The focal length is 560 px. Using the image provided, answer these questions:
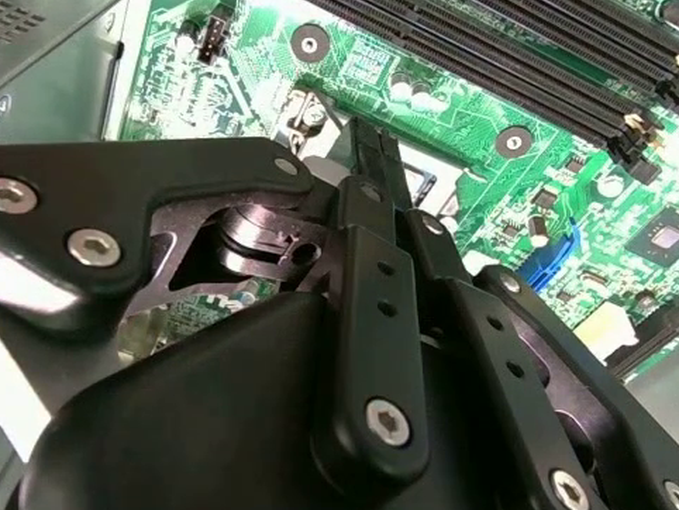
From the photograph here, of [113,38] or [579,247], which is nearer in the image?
[113,38]

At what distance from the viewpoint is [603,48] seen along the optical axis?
6.47 inches

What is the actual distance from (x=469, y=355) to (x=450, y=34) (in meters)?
0.11

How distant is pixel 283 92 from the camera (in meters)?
0.19

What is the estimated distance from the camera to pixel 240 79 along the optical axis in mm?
184

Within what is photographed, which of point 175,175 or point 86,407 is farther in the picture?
point 175,175

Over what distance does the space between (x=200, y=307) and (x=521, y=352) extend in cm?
18.3

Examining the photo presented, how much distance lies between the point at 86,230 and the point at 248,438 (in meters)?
0.04

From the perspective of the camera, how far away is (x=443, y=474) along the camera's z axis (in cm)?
7.7

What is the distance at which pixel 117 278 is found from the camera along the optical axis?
73mm

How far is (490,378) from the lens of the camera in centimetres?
8.9

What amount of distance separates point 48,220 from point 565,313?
0.708 ft

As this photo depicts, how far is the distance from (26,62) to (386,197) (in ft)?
0.30

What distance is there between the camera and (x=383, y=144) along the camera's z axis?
164 millimetres

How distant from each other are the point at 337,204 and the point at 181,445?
0.07 meters

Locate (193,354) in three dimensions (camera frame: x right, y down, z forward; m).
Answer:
(-0.019, 0.013, 0.072)

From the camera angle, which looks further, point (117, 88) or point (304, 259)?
point (117, 88)

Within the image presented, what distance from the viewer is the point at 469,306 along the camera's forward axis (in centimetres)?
10.5

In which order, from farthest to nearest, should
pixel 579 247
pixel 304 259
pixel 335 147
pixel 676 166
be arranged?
pixel 579 247, pixel 676 166, pixel 335 147, pixel 304 259

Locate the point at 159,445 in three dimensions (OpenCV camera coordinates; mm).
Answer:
(-19, 21, 59)

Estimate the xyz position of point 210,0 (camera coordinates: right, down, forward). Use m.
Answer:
(-0.039, -0.078, 0.168)

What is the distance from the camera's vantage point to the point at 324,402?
0.07 m

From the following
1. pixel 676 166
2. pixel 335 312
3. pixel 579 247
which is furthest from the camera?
pixel 579 247
